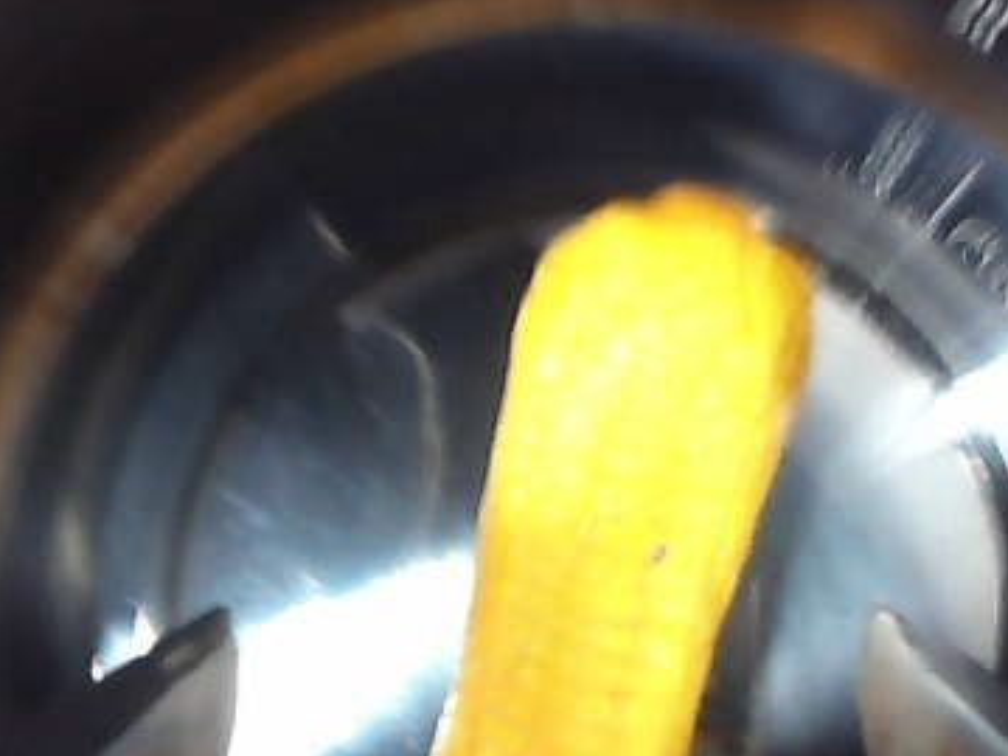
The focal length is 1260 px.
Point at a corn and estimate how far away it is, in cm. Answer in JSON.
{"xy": [613, 622], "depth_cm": 15.0}
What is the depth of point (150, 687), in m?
0.11
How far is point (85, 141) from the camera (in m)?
0.16
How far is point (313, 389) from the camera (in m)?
0.21
